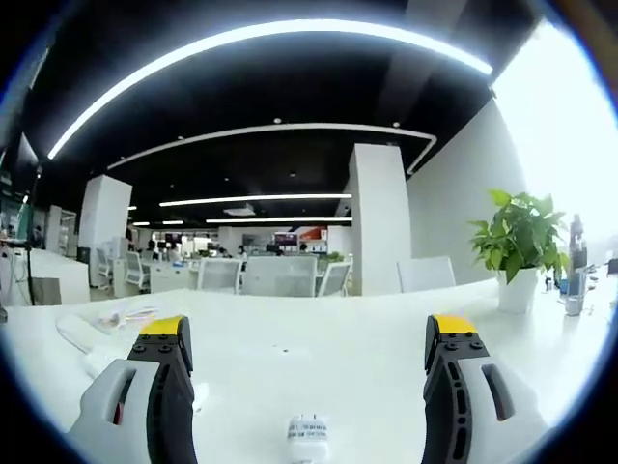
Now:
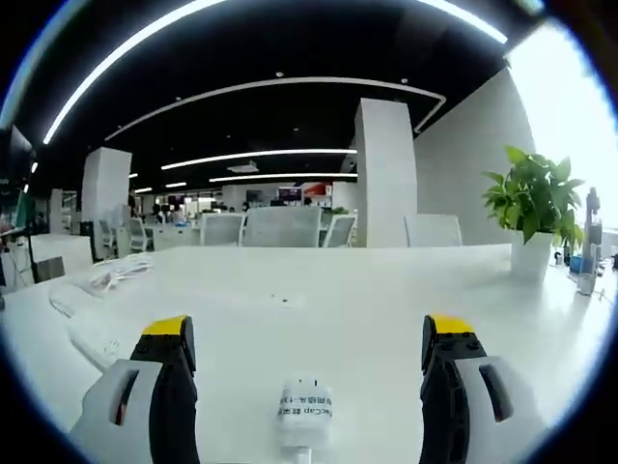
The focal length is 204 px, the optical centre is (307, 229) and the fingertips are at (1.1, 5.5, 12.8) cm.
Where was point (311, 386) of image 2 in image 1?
[311, 418]
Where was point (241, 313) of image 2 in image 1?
[245, 361]
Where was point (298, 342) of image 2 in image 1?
[299, 385]
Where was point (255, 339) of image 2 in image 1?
[260, 383]
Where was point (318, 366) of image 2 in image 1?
[317, 403]
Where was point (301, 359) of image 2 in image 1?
[301, 397]
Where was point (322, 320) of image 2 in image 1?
[319, 366]
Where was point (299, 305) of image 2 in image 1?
[298, 354]
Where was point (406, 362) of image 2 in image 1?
[401, 394]
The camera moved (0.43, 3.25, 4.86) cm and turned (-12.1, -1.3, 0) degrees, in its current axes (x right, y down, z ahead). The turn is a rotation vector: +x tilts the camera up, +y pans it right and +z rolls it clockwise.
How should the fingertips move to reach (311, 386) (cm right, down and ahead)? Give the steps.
Match in image 1: (311, 418)
Lens distortion: too large to triangulate
Estimated depth ≈ 11.9 cm
Right of the camera ≈ 0.3 cm
Down from the camera ≈ 11.6 cm
From the fingertips = (right, down, depth) − fingertips = (0.3, 11.6, 11.9) − (1.1, 5.5, 12.8) = (-0.8, 6.1, -0.9) cm
Between the fingers? no
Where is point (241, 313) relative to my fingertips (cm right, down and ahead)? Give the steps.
Match in image 1: (245, 361)
Lens distortion: too large to triangulate
Estimated depth ≈ 31.4 cm
Right of the camera ≈ -11.2 cm
Down from the camera ≈ 14.3 cm
From the fingertips = (right, down, depth) − fingertips = (-11.2, 14.3, 31.4) − (1.1, 5.5, 12.8) = (-12.3, 8.8, 18.6) cm
Between the fingers? no
